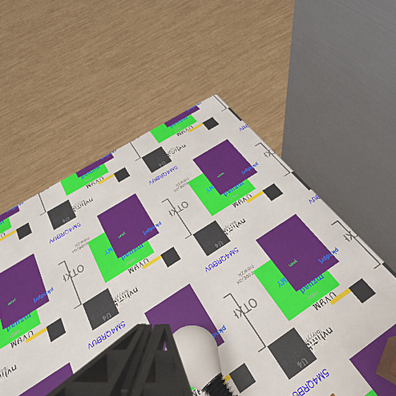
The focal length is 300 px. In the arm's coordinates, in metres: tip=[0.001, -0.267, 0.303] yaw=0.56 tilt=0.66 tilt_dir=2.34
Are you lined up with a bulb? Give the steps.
Bulb: at (204, 365)
Going straight down, the gripper lands at: (222, 358)
Offset right in the picture ~ -0.012 m
Offset up in the picture ~ -0.008 m
Picture right, in the arm's axes = (cos(yaw), sin(yaw)) = (cos(0.56), sin(0.56)) = (0.847, 0.531)
Picture up, in the arm's axes = (-sin(yaw), cos(yaw)) = (-0.531, 0.847)
Move = offset right * picture right + offset up * picture up = -0.012 * (0.847, 0.531) + (-0.008) * (-0.531, 0.847) = (-0.006, -0.013) m
Goal = tip + move = (0.001, -0.267) + (-0.006, -0.013) = (-0.005, -0.280) m
Length of the move = sqrt((-0.006)**2 + (-0.013)**2) = 0.014 m
Lined up (within 0.02 m)? 0.014 < 0.02, so yes
